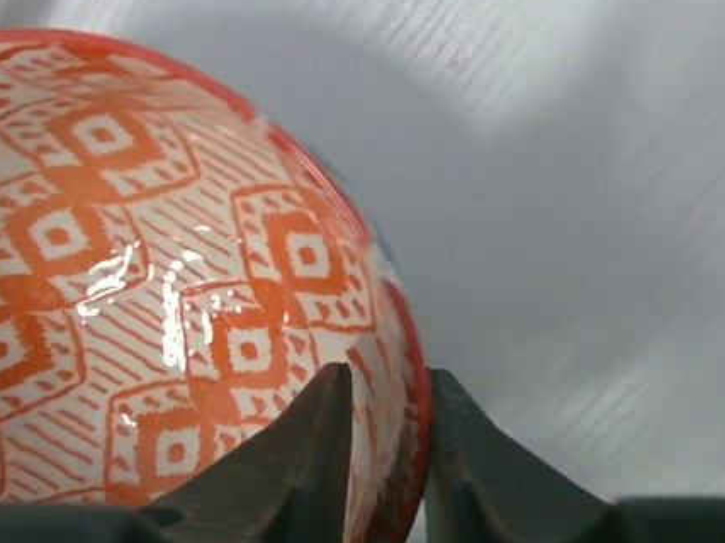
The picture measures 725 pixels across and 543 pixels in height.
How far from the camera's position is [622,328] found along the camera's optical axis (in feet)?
0.52

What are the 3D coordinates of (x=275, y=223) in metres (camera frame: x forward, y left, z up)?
(0.155, 0.018, 0.010)

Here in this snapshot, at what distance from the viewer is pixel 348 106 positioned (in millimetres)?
157

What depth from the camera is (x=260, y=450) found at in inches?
3.80

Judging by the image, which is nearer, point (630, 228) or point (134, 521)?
point (134, 521)

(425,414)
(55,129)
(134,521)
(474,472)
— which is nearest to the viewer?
(134,521)

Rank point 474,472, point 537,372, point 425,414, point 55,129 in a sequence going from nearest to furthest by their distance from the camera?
1. point 474,472
2. point 425,414
3. point 55,129
4. point 537,372

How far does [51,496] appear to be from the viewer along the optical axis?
0.542 ft

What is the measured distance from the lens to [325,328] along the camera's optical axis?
0.526 ft

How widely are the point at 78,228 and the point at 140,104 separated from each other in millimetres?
39

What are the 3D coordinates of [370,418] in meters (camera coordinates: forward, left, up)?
(0.142, -0.002, -0.028)

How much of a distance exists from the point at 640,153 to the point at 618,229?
0.02m

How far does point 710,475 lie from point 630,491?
1.8 centimetres

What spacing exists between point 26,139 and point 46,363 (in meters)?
0.05

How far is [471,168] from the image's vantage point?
155mm

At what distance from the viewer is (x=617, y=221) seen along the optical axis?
0.495 ft

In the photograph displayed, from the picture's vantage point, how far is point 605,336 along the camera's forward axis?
0.522 ft

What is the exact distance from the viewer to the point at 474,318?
0.542 ft

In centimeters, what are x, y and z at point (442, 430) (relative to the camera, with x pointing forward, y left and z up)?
(10.4, -1.1, -2.3)

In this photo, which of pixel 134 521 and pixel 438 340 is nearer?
pixel 134 521

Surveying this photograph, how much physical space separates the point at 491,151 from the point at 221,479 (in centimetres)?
9.3

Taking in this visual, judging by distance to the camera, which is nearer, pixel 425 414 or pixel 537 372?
pixel 425 414

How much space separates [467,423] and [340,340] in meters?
0.06
